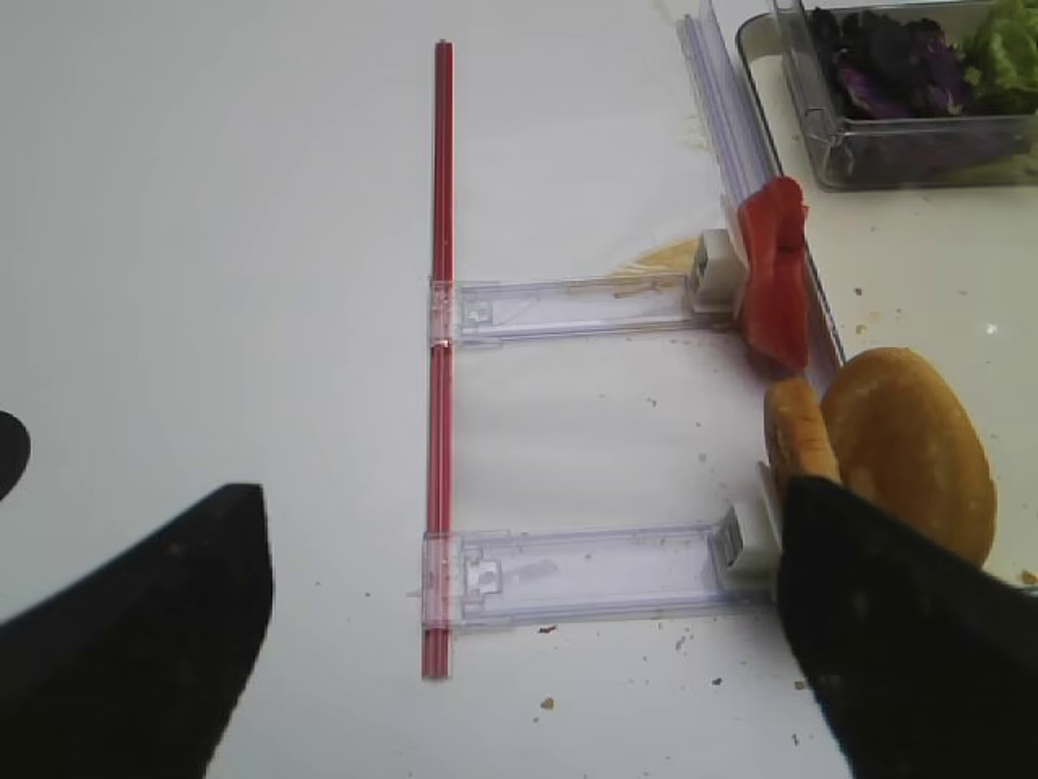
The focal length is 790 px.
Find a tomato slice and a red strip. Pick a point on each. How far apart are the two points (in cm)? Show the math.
Tomato slice: pixel (772, 317), depth ≈ 34.7 cm
Red strip: pixel (441, 361), depth ≈ 39.2 cm
Offset in the image plane ≈ 15.0 cm
Depth offset = 39.2 - 34.7 = 4.5 cm
Straight-line distance = √(offset in the image plane² + depth offset²) = √(15.0² + 4.5²) = 15.7 cm
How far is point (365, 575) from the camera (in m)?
0.334
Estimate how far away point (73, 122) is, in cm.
50.2
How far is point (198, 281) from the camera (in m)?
0.427
